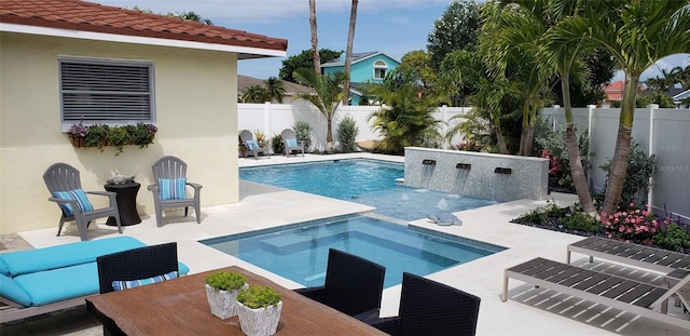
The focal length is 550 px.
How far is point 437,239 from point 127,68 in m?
5.95

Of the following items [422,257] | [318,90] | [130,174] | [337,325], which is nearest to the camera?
[337,325]

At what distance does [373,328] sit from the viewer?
3135 mm

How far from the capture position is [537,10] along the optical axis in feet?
30.2

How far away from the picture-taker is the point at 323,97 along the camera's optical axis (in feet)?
73.1

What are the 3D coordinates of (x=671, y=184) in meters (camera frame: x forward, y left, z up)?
(9.14, -5.42, -0.27)

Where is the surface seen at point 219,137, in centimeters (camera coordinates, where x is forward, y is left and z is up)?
(1073, 245, 59)

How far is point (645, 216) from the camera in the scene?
8.25 meters

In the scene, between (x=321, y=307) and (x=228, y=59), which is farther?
(x=228, y=59)

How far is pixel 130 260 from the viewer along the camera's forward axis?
4.13 m

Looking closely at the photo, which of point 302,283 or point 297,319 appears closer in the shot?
point 297,319

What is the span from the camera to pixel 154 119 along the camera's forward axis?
32.1 feet

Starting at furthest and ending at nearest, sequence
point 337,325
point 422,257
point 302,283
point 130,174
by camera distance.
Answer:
point 130,174 → point 422,257 → point 302,283 → point 337,325

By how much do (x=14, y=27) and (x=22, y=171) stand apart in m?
2.17

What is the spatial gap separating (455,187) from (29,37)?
9.53 meters

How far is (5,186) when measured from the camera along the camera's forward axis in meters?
8.27

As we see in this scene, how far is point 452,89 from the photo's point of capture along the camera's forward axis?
15445 mm

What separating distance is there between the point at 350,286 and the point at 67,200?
5.43m

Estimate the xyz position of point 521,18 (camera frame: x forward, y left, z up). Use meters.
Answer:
(9.33, -2.99, 2.52)

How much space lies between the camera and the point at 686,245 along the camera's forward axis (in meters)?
7.49

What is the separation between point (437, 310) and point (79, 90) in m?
7.64

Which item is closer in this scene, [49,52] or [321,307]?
[321,307]

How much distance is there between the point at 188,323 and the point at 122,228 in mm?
6171
